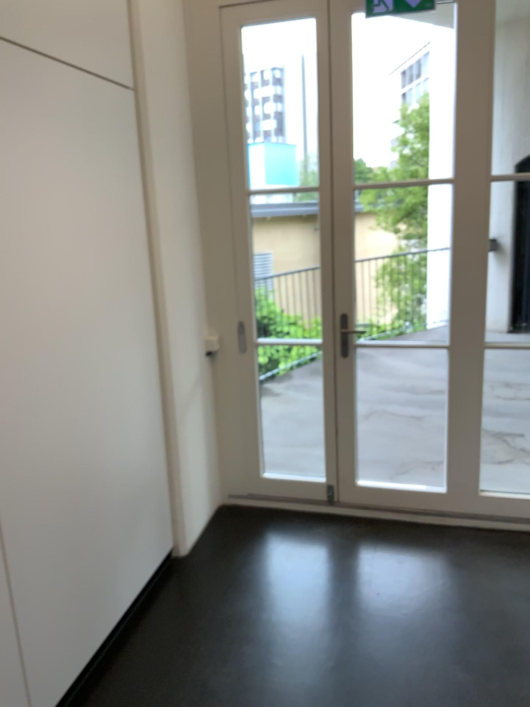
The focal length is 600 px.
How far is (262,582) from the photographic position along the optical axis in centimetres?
267

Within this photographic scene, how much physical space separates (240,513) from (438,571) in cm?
111

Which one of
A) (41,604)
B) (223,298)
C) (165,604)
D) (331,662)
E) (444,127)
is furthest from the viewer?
(223,298)

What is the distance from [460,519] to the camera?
10.0ft

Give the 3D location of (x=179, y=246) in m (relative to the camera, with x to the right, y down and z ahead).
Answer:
(-0.41, -0.48, 2.89)

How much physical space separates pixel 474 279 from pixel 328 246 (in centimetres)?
71

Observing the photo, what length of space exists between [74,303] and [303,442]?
2.38 meters

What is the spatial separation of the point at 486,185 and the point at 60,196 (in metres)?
1.88

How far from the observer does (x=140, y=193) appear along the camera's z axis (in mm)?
2541

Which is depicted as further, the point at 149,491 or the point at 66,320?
the point at 149,491

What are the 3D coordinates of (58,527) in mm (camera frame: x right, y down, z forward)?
(-679, 599, 1967)

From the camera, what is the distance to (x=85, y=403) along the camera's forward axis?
2123 millimetres

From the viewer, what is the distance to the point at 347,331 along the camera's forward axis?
3.05 m

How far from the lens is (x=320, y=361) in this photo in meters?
3.09

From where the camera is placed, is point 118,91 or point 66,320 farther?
point 118,91

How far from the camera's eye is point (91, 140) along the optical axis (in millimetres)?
2135

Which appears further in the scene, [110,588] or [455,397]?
[455,397]

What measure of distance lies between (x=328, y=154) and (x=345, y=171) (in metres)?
0.11

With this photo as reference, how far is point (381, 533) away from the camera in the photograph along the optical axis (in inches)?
120

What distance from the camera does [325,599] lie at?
2.54 metres

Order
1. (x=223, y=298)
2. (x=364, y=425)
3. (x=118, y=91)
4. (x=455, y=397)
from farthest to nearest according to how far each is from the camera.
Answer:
(x=364, y=425) > (x=223, y=298) > (x=455, y=397) > (x=118, y=91)

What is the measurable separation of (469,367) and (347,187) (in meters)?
1.05

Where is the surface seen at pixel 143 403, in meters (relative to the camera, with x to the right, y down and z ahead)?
(-0.52, 0.25, 2.59)
